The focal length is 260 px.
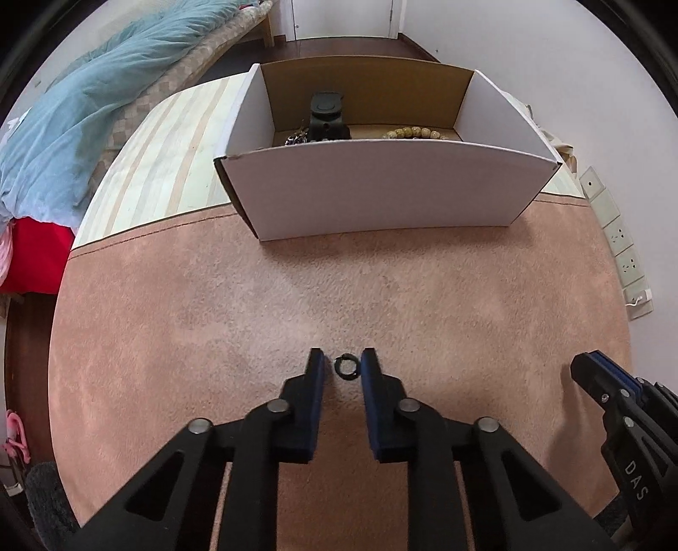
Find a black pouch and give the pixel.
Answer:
(326, 114)

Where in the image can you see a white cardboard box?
(382, 191)

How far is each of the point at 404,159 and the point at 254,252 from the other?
0.334 ft

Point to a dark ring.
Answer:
(346, 366)

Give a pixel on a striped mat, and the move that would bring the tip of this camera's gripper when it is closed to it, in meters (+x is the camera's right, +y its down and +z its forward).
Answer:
[169,161], offset (-0.166, -0.158, 0.060)

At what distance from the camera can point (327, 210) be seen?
0.435 ft

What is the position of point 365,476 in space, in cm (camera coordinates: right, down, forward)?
(1.3, 9.7, 10.8)

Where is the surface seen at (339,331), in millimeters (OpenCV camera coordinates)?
(-1, 23, 136)

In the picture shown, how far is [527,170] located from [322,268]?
13.2cm

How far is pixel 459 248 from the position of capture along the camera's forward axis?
154 mm

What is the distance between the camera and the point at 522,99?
0.943 feet

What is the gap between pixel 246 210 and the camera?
124mm

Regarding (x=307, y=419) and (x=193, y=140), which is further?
(x=193, y=140)

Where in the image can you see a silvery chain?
[297,137]

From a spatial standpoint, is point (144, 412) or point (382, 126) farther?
point (382, 126)

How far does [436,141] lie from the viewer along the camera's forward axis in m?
0.091

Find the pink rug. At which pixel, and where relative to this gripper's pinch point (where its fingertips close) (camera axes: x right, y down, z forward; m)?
(177,339), offset (-0.098, -0.003, 0.002)

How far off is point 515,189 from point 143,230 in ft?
0.875

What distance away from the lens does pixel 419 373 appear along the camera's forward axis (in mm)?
127

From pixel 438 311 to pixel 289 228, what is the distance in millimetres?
98

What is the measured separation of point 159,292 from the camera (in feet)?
0.470

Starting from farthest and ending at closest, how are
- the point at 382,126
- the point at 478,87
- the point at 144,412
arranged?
the point at 382,126
the point at 478,87
the point at 144,412

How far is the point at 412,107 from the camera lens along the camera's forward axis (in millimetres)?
179
